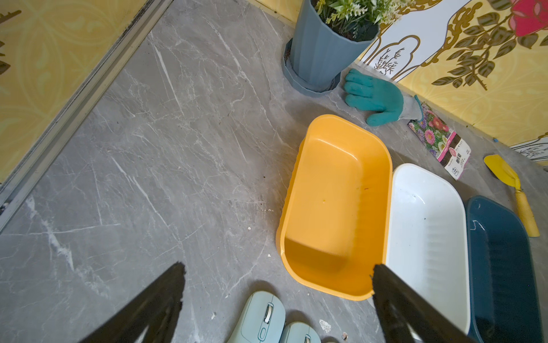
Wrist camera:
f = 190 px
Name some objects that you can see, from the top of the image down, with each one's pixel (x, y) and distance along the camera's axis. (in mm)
1. green potted plant: [329, 35]; 286 mm
2. blue plant pot: [318, 55]; 323 mm
3. teal gardening glove: [366, 93]; 425 mm
4. seed packet: [442, 141]; 481 mm
5. yellow plastic bin: [332, 233]; 333 mm
6. white plastic bin: [427, 248]; 375 mm
7. light green computer mouse: [262, 319]; 246 mm

